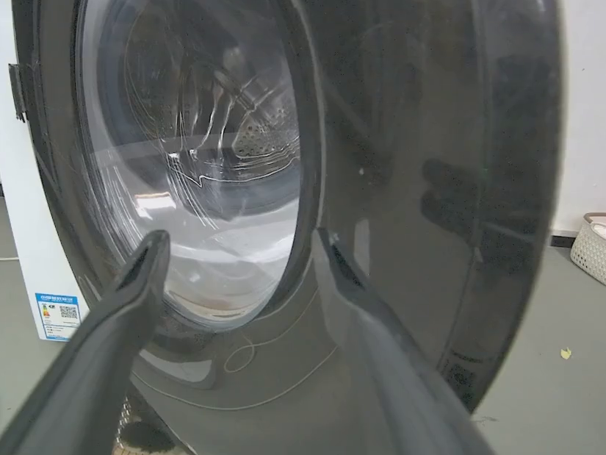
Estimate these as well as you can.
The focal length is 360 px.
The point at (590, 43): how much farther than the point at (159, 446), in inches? About 19.9 inches.
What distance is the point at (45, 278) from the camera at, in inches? Somewhere near 20.1 inches.
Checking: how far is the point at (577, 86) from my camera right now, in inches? About 41.3 inches.
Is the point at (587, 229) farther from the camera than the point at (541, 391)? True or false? true
